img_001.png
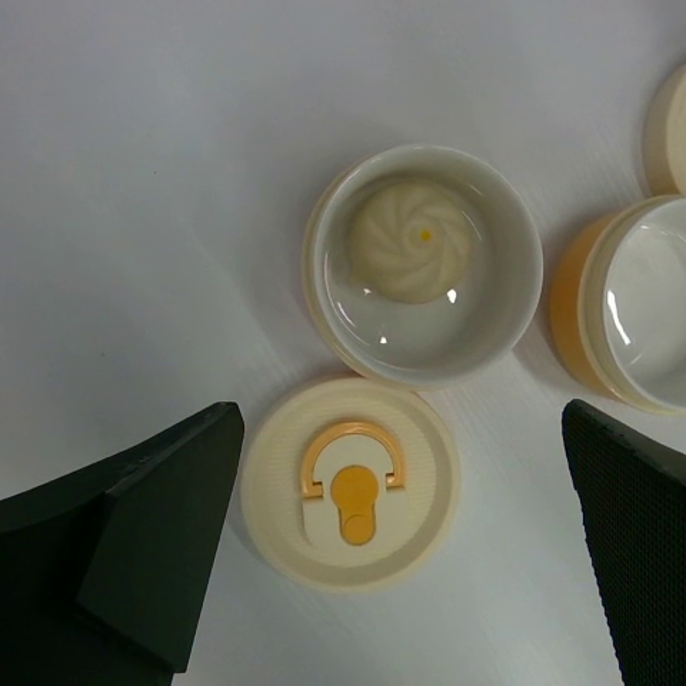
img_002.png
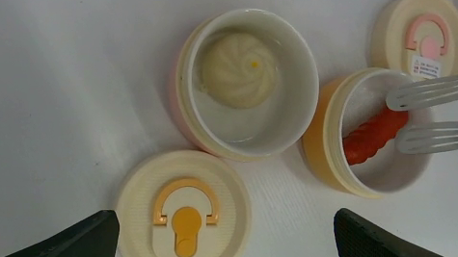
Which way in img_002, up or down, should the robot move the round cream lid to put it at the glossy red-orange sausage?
Up
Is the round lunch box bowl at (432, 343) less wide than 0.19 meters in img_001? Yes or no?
Yes
